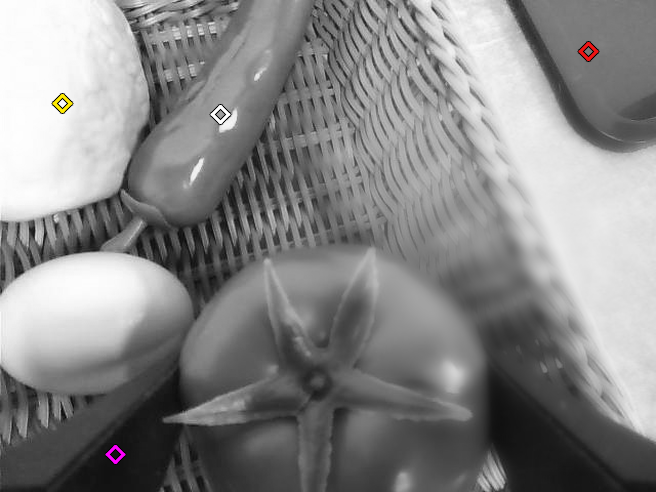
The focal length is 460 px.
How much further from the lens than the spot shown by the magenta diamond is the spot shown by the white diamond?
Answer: 3.1 in
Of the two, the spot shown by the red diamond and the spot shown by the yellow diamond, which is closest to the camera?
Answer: the spot shown by the yellow diamond
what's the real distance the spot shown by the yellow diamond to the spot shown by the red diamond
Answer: 8.8 in
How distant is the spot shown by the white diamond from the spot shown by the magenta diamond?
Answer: 4.6 in
